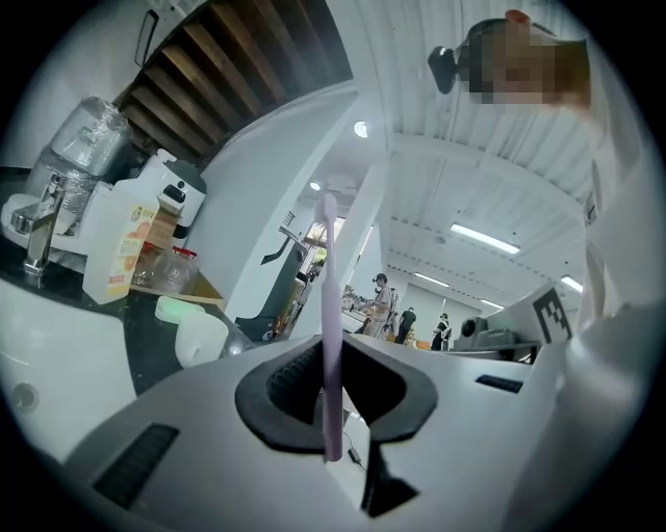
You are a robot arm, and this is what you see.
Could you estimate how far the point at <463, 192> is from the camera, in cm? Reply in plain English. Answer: The point at <463, 192> appears at a camera distance of 166.8 cm.
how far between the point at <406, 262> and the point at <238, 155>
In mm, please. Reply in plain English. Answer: The distance separating the point at <406, 262> and the point at <238, 155> is roughly 4548 mm.
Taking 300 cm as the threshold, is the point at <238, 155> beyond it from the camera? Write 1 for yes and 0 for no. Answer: 0
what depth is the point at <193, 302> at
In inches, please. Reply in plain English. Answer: The depth of the point at <193, 302> is 14.9 in.
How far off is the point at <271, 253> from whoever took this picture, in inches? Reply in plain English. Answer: Along the camera's viewing axis, the point at <271, 253> is 46.8 in out.
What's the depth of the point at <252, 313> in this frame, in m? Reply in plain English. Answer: The point at <252, 313> is at a depth of 1.152 m.
